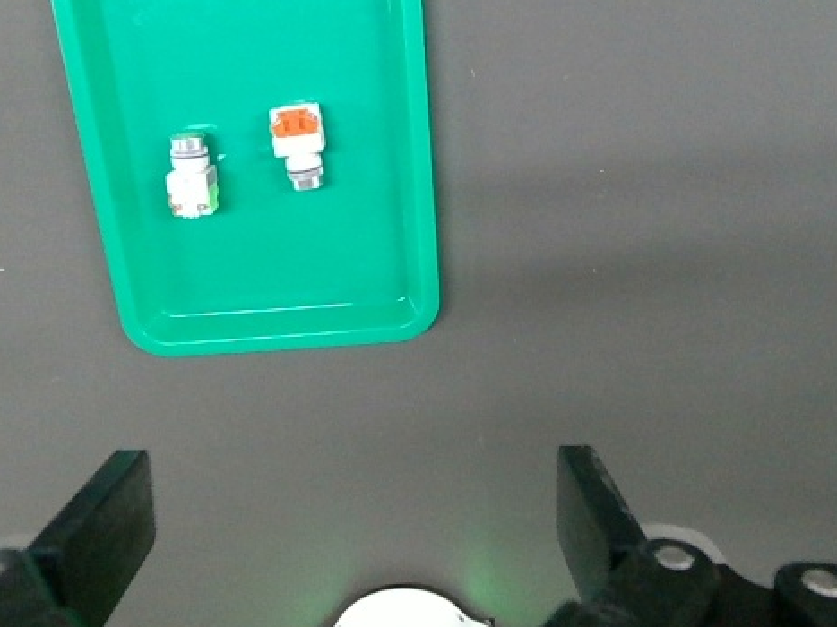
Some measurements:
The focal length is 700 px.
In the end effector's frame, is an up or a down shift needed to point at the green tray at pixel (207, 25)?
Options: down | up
up
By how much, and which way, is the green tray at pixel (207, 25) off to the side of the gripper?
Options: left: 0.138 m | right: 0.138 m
left: 0.138 m
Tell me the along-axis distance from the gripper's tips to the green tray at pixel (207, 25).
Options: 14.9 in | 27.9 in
14.9 in
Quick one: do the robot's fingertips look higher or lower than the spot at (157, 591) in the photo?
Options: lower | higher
higher
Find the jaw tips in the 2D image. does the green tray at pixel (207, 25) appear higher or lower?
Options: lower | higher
higher
